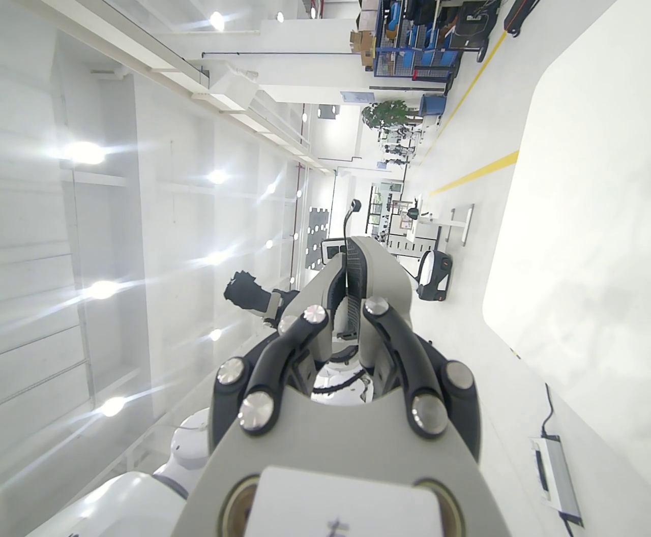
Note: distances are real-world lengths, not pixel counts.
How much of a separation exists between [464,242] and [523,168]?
2.355 meters

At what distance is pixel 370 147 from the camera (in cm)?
721.0

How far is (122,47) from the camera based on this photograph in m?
3.188

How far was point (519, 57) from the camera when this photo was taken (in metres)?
2.003

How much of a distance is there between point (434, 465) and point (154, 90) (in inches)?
225.46

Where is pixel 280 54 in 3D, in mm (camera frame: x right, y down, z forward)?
(-1270, -3904, 4481)

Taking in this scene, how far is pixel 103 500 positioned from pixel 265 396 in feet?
1.524

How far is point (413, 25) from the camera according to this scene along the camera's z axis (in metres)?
3.586

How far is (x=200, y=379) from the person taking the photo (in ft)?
16.679

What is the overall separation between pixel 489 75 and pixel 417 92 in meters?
2.191

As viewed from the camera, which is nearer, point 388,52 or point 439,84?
point 388,52

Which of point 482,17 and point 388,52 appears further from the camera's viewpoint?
point 388,52

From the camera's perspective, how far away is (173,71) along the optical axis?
12.065 feet

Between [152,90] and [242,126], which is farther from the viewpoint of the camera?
[242,126]

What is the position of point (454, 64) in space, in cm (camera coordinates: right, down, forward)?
(186.3, -316.7, 384.5)

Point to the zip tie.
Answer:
(347, 222)

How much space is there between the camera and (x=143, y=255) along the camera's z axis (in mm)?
3870

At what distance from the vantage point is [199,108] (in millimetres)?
4555
